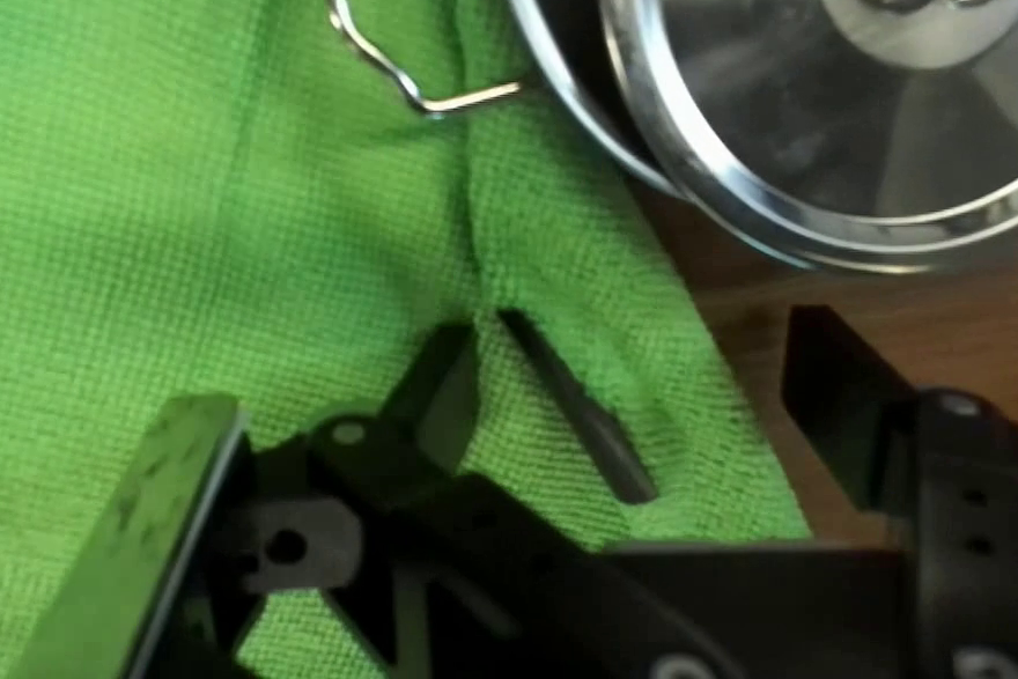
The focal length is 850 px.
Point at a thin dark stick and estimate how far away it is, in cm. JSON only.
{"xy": [577, 407], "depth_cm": 15.1}
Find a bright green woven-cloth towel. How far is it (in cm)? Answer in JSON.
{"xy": [96, 193], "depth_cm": 13.5}
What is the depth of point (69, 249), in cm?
13.6
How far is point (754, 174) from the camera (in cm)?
13.2
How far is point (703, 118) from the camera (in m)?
0.126
